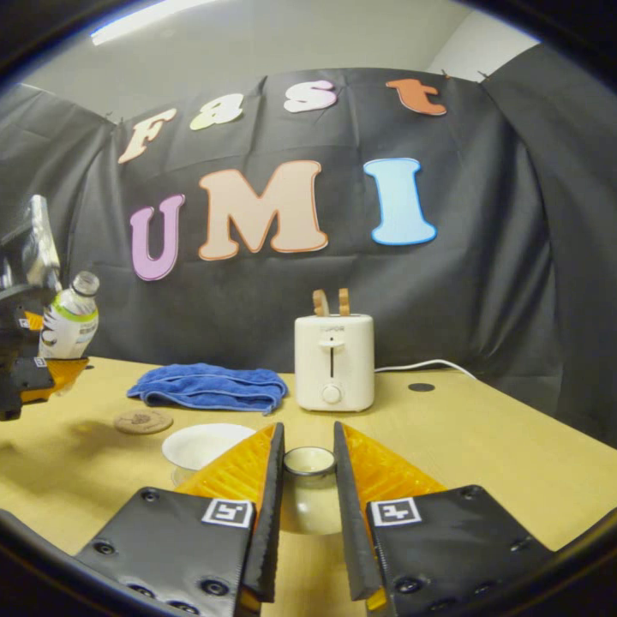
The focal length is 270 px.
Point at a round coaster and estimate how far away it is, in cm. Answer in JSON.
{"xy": [141, 421], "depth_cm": 34.8}
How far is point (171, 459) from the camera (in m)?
0.176
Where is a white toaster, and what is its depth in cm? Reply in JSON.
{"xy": [335, 341], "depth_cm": 42.5}
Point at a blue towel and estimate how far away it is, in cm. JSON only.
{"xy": [202, 386], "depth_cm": 47.3}
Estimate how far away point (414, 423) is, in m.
0.363
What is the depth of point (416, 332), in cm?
69.6
